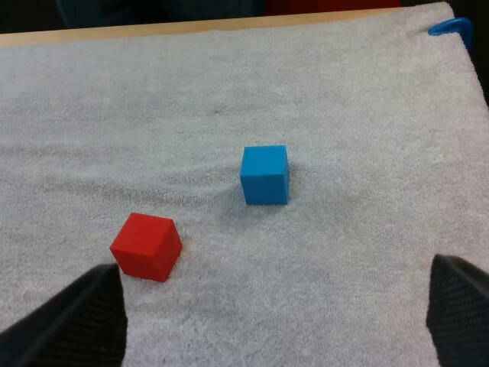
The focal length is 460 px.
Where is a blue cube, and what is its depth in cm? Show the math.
Location: (263, 176)
Endpoints: (264, 146), (264, 204)
Size in the image = 204 − 146 = 58 px
Physical size ≈ 5.4 cm
Depth = focal length × physical size / size in the image = 460 × 5.4 / 58 = 42.8 cm
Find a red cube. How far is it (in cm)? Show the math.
Location: (147, 246)
Endpoints: (113, 240), (179, 253)
Size in the image = √((179 − 113)² + (253 − 240)²) = 67 px
Physical size ≈ 5.7 cm
Depth = focal length × physical size / size in the image = 460 × 5.7 / 67 = 39.1 cm
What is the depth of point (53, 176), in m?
0.51
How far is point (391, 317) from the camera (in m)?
0.34
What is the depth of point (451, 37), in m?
0.59
